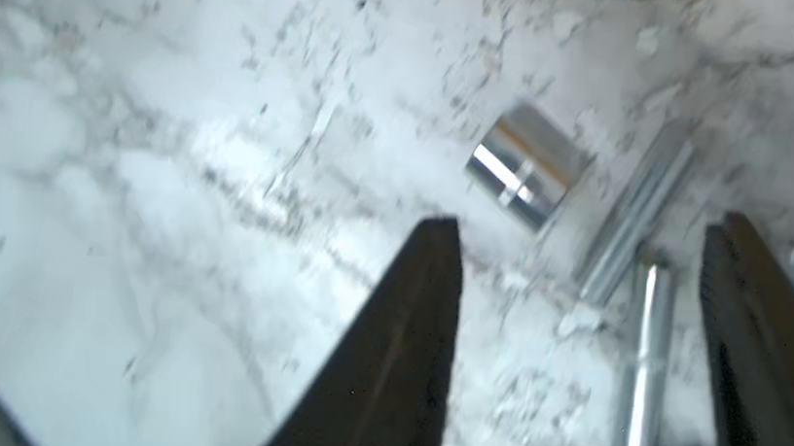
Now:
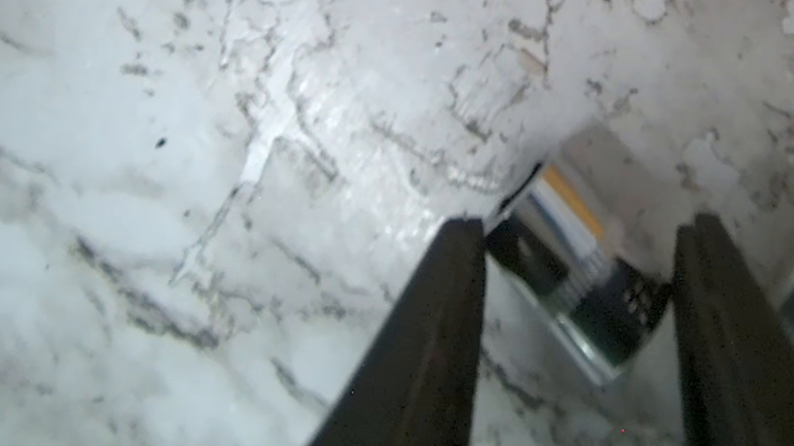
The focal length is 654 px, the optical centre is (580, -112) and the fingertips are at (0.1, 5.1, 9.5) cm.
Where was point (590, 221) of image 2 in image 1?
[521, 156]
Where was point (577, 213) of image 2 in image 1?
[515, 151]
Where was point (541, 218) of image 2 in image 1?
[494, 154]
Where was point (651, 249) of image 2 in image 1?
[555, 172]
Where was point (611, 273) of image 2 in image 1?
[531, 180]
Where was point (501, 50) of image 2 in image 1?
[474, 56]
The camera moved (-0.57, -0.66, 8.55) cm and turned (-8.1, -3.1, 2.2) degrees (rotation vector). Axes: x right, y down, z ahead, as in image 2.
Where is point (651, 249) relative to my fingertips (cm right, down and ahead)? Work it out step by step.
Same point in image 1: (555, 172)
Lens distortion: small
Corrected for the turn = (555, 172) rotated by (8.1, 3.1, -2.2) degrees = (599, 68)
Disparity in y = 68 − 249 = -181 px
Pixels from centre = 68 − (-112) = 180 px
Depth = (focal length × move down − pixels from centre × move ahead) ÷ disparity = (654 × (-0.66) − 180 × 8.55) ÷ (-181) = (-431.64 − 1539) ÷ (-181) = -1970.64 ÷ (-181) = 10.9 cm
Right of the camera ≈ 1.2 cm
Down from the camera ≈ 5.6 cm
Offset = (right, down, depth) − fingertips = (1.2, 5.6, 10.9) − (0.1, 5.1, 9.5) = (1.1, 0.5, 1.4) cm
Would the fingertips close on that exact spot? maybe
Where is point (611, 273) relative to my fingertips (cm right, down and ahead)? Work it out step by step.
Same point in image 1: (531, 180)
Lens distortion: small
Corrected for the turn = (531, 180) rotated by (8.1, 3.1, -2.2) degrees = (577, 75)
Disparity in y = 75 − 273 = -198 px
Pixels from centre = 75 − (-112) = 187 px
Depth = (focal length × move down − pixels from centre × move ahead) ÷ disparity = (654 × (-0.66) − 187 × 8.55) ÷ (-198) = (-431.64 − 1598.85) ÷ (-198) = -2030.49 ÷ (-198) = 10.3 cm
Right of the camera ≈ 0.5 cm
Down from the camera ≈ 5.7 cm
Offset = (right, down, depth) − fingertips = (0.5, 5.7, 10.3) − (0.1, 5.1, 9.5) = (0.4, 0.6, 0.8) cm
Would the fingertips close on that exact spot? yes
